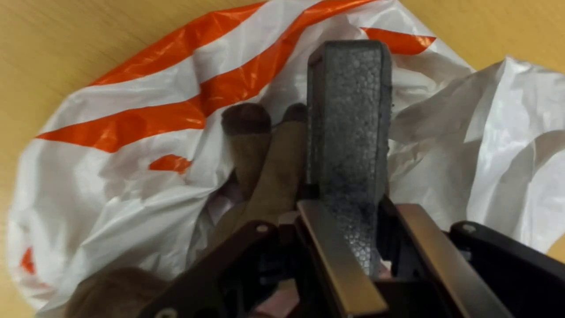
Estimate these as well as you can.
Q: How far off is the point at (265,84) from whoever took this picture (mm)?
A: 214 mm.
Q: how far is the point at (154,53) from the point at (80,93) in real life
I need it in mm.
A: 48 mm.
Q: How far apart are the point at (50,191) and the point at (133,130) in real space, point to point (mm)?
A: 63 mm.
